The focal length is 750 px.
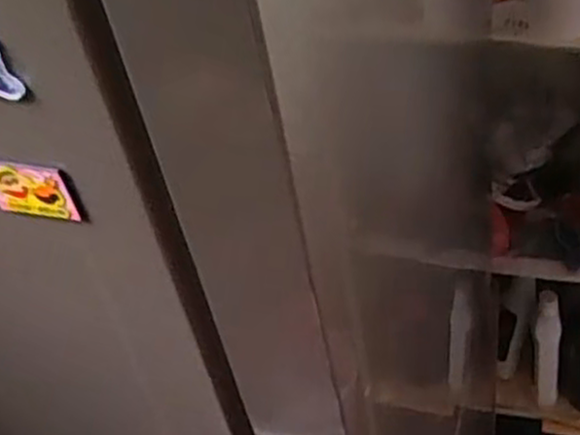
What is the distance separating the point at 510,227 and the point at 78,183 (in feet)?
3.00

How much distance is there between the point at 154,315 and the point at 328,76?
69.2 centimetres

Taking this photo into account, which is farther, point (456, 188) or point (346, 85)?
point (456, 188)

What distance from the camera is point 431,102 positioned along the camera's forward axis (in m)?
1.12

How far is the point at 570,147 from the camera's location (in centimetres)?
113.9

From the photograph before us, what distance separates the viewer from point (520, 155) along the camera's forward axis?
4.014 feet

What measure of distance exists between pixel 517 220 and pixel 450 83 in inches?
10.08

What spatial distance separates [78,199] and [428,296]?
1.01 m

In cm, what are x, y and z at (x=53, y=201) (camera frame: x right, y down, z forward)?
(-10.8, -0.7, 37.8)

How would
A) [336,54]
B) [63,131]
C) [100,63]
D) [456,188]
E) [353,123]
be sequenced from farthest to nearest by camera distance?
[456,188] → [353,123] → [336,54] → [63,131] → [100,63]

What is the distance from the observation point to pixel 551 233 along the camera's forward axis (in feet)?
3.77

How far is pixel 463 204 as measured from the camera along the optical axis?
1.27m

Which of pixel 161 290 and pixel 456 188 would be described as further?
pixel 456 188

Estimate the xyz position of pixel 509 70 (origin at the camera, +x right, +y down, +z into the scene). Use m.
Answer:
(0.332, -0.223, 1.101)

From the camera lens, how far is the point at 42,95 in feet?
1.10

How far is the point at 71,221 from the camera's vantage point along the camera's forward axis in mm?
385

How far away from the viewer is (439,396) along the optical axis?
4.722 feet

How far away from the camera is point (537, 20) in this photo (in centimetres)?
89.5

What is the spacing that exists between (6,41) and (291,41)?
70.0 centimetres

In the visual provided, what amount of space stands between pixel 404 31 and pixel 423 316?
1.839 ft

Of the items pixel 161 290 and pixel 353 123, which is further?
pixel 353 123

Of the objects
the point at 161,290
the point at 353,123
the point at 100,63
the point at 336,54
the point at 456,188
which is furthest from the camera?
the point at 456,188

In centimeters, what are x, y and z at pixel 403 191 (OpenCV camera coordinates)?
(18.8, -4.3, 122.8)
